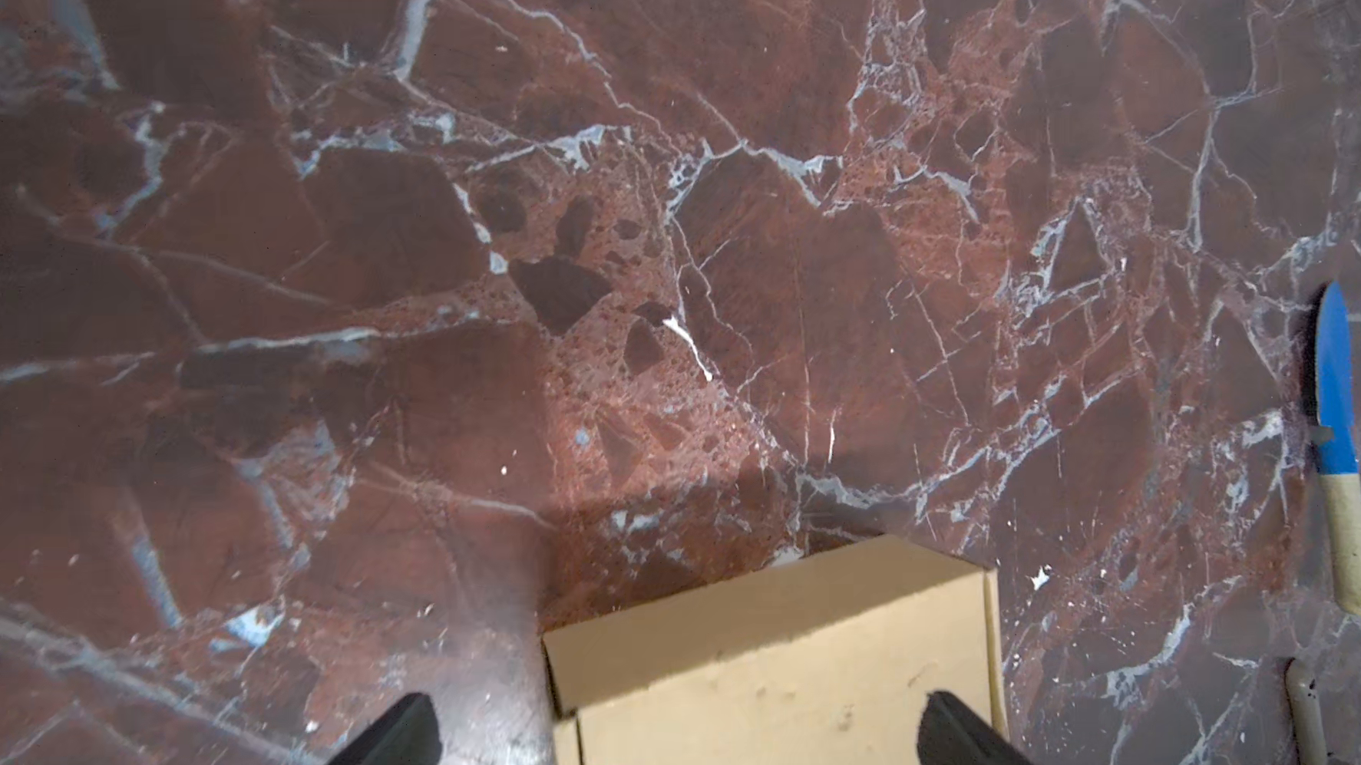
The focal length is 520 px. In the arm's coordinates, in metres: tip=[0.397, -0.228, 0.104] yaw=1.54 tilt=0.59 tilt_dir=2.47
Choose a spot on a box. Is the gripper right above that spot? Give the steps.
Box: at (740, 697)
Where the gripper would land: (575, 584)
Gap right in the picture ~ 0.038 m
Gap up in the picture ~ -0.022 m
Picture right, in the arm's axes = (cos(yaw), sin(yaw)) = (cos(1.54), sin(1.54)) = (0.031, 1.000)
Picture up, in the arm's axes = (-sin(yaw), cos(yaw)) = (-1.000, 0.031)
Move = gap right * picture right + gap up * picture up = 0.038 * (0.031, 1.000) + (-0.022) * (-1.000, 0.031) = (0.023, 0.037) m
Target = tip + move = (0.397, -0.228) + (0.023, 0.037) = (0.420, -0.191) m
Length of the move = sqrt(0.023**2 + 0.037**2) = 0.044 m
Lined up (within 0.02 m)? 0.044 >= 0.02, so no
